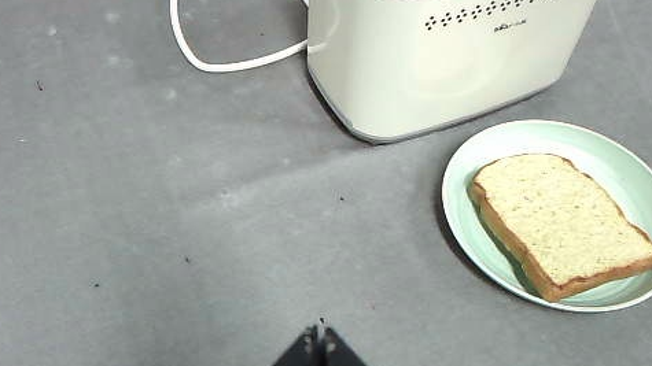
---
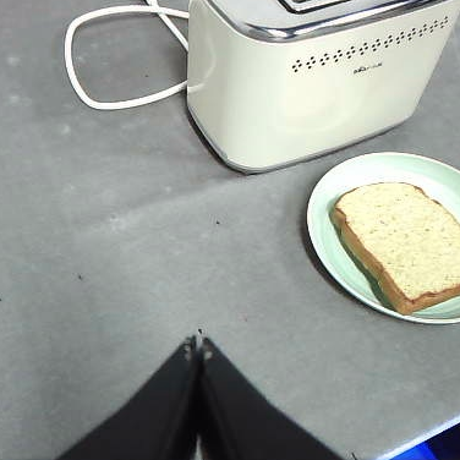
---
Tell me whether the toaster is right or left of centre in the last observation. right
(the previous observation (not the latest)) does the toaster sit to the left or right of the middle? right
